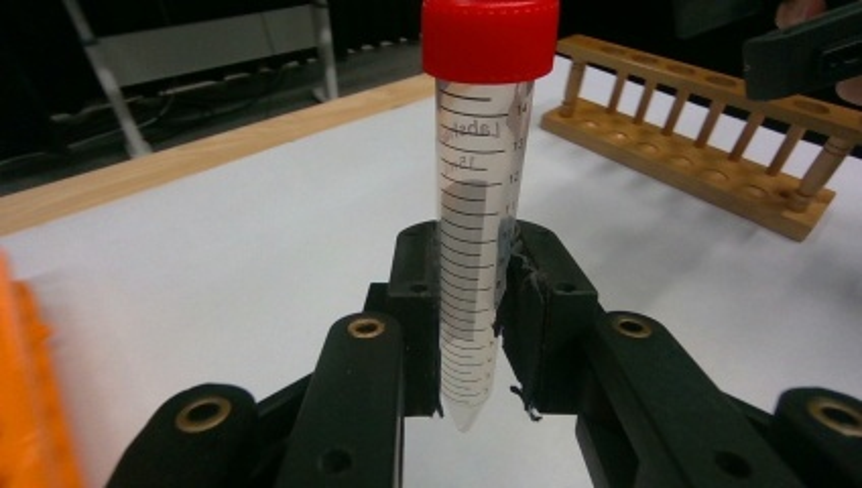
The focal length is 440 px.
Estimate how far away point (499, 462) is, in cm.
20.2
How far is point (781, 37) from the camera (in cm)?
15.3
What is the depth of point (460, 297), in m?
0.09
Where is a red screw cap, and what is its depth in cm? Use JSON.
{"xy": [488, 39], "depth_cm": 6.4}
